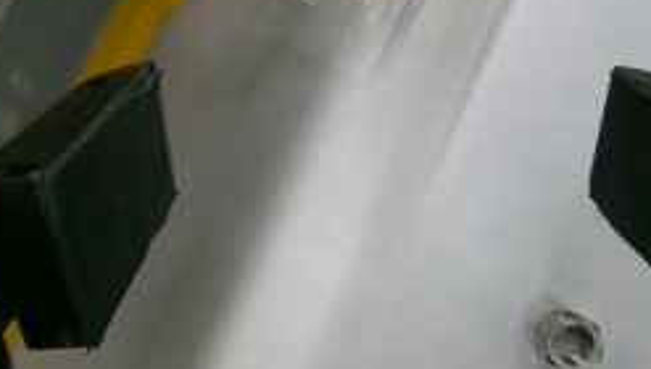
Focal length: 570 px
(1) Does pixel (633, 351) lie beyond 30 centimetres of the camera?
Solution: nope
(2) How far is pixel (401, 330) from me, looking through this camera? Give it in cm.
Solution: 23.0 centimetres
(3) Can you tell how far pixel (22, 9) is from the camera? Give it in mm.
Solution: 188 millimetres
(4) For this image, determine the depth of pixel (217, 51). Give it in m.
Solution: 0.250 metres
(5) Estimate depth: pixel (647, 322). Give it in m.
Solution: 0.220 metres
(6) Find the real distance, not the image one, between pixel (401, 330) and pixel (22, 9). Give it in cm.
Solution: 17.9 centimetres
